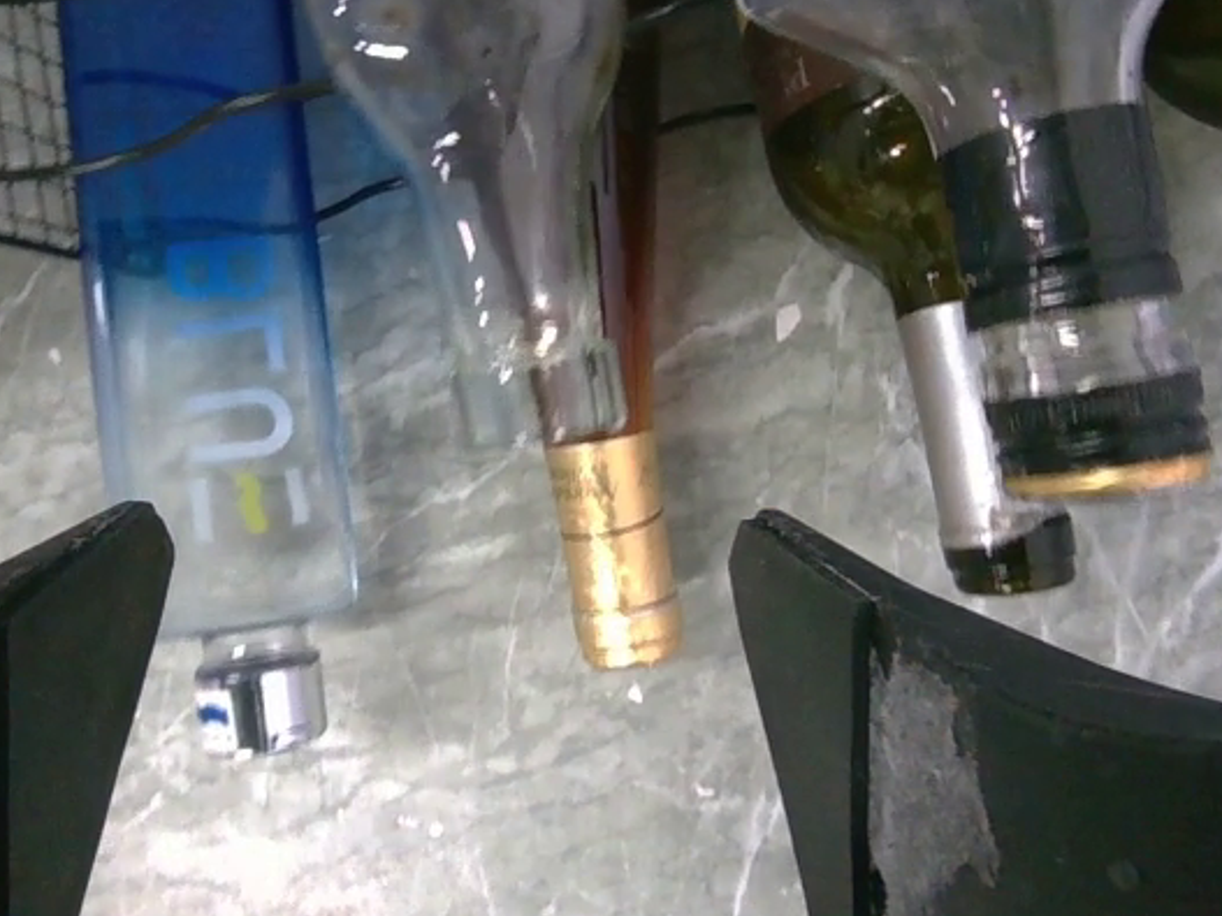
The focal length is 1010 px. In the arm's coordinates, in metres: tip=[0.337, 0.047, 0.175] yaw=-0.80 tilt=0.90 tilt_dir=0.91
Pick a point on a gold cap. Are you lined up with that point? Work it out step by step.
Gold cap: at (615, 546)
Where the gripper would land, going straight down: (545, 486)
Error right in the picture ≈ 0.019 m
Error up in the picture ≈ -0.015 m
Picture right, in the arm's axes = (cos(yaw), sin(yaw)) = (cos(-0.80), sin(-0.80)) = (0.697, -0.717)
Picture up, in the arm's axes = (-sin(yaw), cos(yaw)) = (0.717, 0.697)
Move = error right × picture right + error up × picture up = 0.019 × (0.697, -0.717) + (-0.015) × (0.717, 0.697) = (0.002, -0.024) m
New position = tip + move = (0.337, 0.047) + (0.002, -0.024) = (0.339, 0.023) m
Distance to move = √(0.002² + (-0.024)²) = 0.024 m
Lined up (within 0.02 m)? 0.024 ≥ 0.02, so no
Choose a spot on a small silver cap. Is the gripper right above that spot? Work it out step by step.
Small silver cap: at (260, 696)
Where the gripper would land, going straight down: (545, 486)
Error right in the picture ≈ -0.073 m
Error up in the picture ≈ -0.055 m
Picture right, in the arm's axes = (cos(yaw), sin(yaw)) = (cos(-0.80), sin(-0.80)) = (0.697, -0.717)
Picture up, in the arm's axes = (-sin(yaw), cos(yaw)) = (0.717, 0.697)
Move = error right × picture right + error up × picture up = -0.073 × (0.697, -0.717) + (-0.055) × (0.717, 0.697) = (-0.090, 0.014) m
New position = tip + move = (0.337, 0.047) + (-0.090, 0.014) = (0.247, 0.061) m
Distance to move = √((-0.090)² + 0.014²) = 0.091 m
Lined up (within 0.02 m)? 0.091 ≥ 0.02, so no
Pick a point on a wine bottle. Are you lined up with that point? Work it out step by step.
Wine bottle: at (854, 168)
Where the gripper would land, going straight down: (545, 486)
Error right in the picture ≈ 0.076 m
Error up in the picture ≈ 0.078 m
Picture right, in the arm's axes = (cos(yaw), sin(yaw)) = (cos(-0.80), sin(-0.80)) = (0.697, -0.717)
Picture up, in the arm's axes = (-sin(yaw), cos(yaw)) = (0.717, 0.697)
Move = error right × picture right + error up × picture up = 0.076 × (0.697, -0.717) + 0.078 × (0.717, 0.697) = (0.109, 0.000) m
New position = tip + move = (0.337, 0.047) + (0.109, 0.000) = (0.446, 0.047) m
Distance to move = √(0.109² + 0.000²) = 0.109 m
Lined up (within 0.02 m)? 0.109 ≥ 0.02, so no
